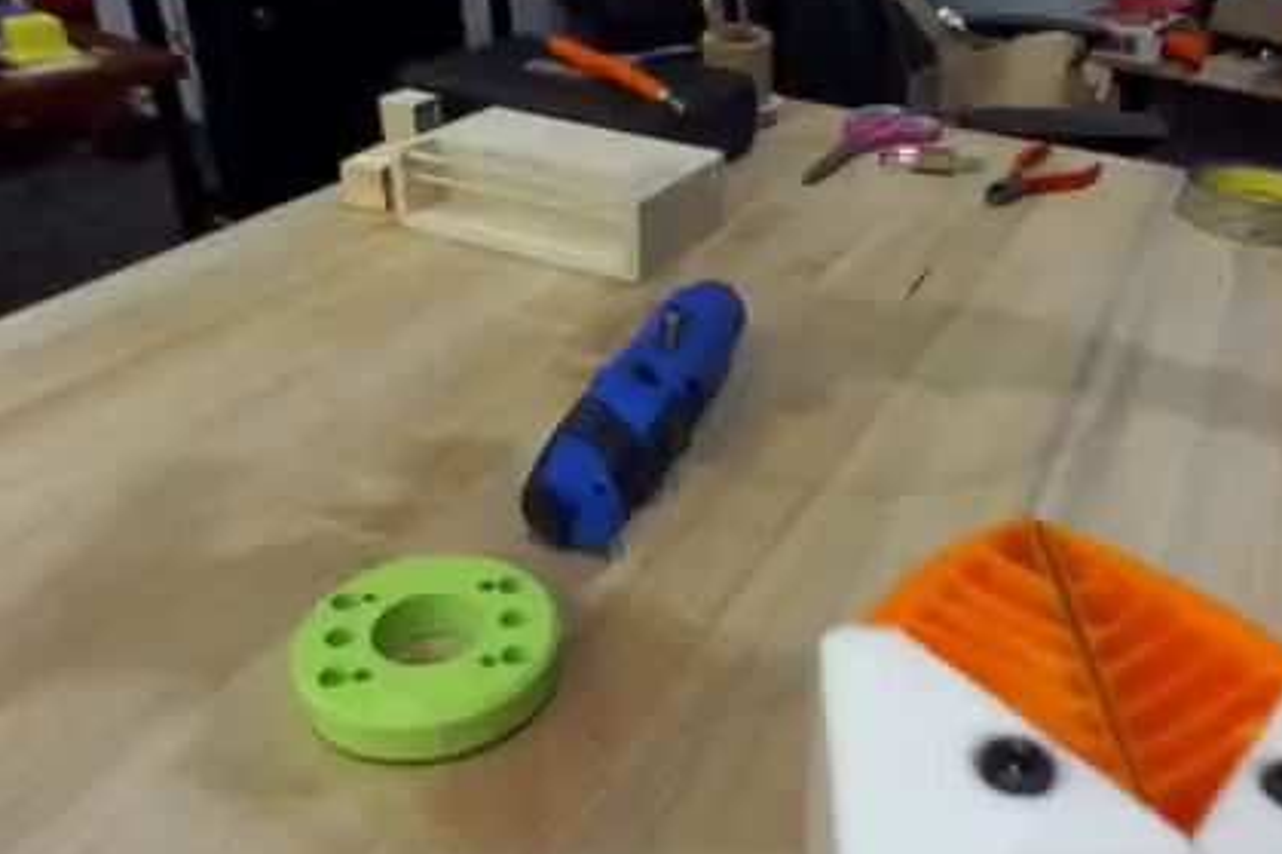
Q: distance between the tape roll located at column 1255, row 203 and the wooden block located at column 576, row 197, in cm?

46.6

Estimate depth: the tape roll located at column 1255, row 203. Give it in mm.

774

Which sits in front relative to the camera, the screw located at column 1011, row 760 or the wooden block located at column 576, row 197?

screw

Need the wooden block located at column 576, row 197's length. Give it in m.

0.210

